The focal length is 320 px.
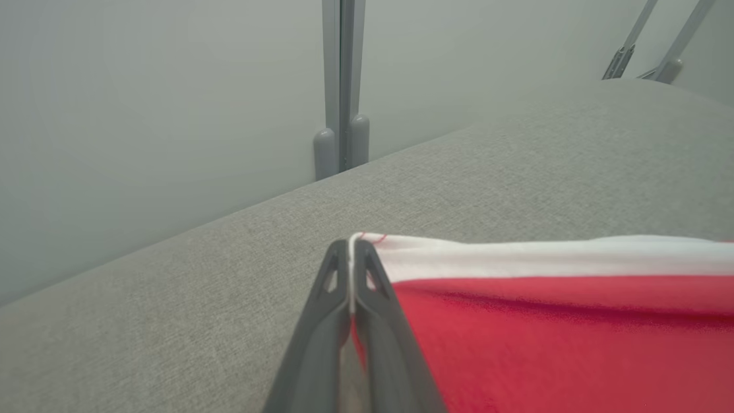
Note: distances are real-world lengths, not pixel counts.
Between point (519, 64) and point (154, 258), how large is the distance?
32.24 inches

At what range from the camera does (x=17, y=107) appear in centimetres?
28.8

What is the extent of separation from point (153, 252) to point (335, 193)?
4.87 inches

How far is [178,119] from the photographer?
388 mm

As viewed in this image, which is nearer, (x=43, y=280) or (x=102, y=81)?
(x=102, y=81)

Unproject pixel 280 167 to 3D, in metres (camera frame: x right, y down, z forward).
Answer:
(-0.140, -0.062, 0.525)

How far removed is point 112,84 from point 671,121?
0.591m

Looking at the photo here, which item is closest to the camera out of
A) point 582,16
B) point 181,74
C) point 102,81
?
point 102,81

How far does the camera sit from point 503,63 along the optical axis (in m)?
0.718

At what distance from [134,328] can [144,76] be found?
0.305 m

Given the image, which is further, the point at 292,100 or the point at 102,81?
the point at 292,100

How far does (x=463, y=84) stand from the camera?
0.688m

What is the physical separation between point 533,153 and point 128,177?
44.9cm

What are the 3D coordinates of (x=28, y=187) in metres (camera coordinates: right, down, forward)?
(-0.366, -0.021, 0.326)

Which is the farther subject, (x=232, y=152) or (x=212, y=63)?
(x=232, y=152)

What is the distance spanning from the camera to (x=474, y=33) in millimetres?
616

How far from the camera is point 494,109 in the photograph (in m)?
0.809

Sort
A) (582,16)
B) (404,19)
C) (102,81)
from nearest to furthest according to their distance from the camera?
(102,81)
(404,19)
(582,16)

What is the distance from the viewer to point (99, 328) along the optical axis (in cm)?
15.0

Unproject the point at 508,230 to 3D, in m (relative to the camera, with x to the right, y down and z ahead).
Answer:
(0.088, 0.015, 0.202)

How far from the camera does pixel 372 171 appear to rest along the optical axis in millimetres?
261

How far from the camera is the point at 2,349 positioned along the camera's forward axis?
5.51 inches

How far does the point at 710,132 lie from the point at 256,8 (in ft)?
1.665
